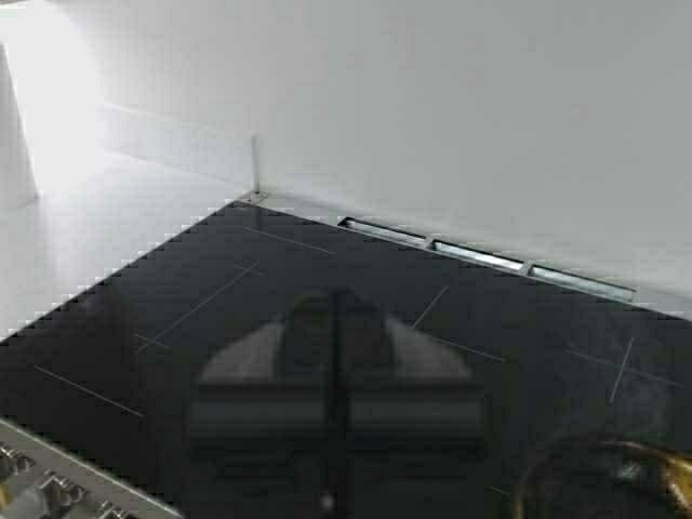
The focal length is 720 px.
Point [648, 134] vs point [56, 471]: how much deeper into the scene is the first, in centimeters? Roughly is fine. Number only. Answer: 18
Now find how far point [643, 418] is from point [626, 493]. Report lengths in centimeters. Roughly is fine. Number only. Answer: 11
Along the viewing direction, how far away is point [626, 493], in centimeters? Roughly is fine. Number only. Answer: 62
Compare point [540, 288] with point [48, 124]: which one is closer to the camera? Answer: point [540, 288]
Need depth of point [556, 414] from the camera. Report lengths in centimeters. Roughly is fine. Number only. Answer: 71
How much distance separates the camera from point [643, 418], in centimeters? Roughly is fine. Number only. Answer: 71
